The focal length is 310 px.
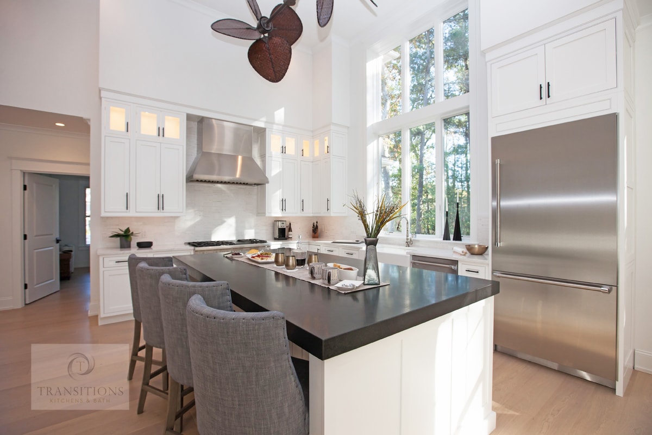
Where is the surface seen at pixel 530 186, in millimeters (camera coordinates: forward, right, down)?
(2672, 1786, -273)

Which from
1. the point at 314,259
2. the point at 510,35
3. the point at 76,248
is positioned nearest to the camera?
the point at 314,259

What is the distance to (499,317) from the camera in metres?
2.89

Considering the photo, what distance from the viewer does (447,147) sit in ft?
13.5

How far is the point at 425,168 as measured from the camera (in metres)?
4.43

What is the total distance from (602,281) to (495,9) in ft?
8.41

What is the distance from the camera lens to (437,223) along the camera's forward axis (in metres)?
4.20

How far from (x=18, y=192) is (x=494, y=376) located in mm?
6560

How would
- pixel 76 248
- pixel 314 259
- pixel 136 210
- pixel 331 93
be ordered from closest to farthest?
pixel 314 259, pixel 136 210, pixel 331 93, pixel 76 248

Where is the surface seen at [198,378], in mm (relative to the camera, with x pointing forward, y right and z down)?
(1079, -451, 566)

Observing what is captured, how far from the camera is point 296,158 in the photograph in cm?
547

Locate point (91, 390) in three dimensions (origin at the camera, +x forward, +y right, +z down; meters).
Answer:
(2.35, -1.80, 1.32)

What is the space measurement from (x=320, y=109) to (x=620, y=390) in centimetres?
509

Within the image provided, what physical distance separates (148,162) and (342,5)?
354 centimetres

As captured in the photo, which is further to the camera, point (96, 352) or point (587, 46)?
point (96, 352)

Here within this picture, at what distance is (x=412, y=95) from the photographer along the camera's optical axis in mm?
4629

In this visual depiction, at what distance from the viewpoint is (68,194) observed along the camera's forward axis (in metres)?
8.38

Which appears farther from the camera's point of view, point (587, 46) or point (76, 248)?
point (76, 248)

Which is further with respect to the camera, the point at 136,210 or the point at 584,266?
the point at 136,210

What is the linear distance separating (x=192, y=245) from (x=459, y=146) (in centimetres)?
390

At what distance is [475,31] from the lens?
3643mm

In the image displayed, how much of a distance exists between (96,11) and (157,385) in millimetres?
4895

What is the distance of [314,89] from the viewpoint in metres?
5.65
